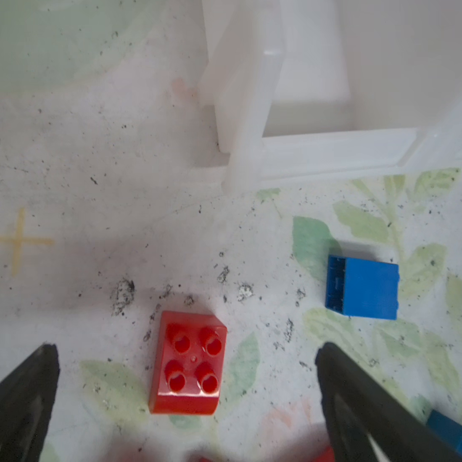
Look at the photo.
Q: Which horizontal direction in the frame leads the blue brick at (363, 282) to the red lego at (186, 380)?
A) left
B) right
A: A
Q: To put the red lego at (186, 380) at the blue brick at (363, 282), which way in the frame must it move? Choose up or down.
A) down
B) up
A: B
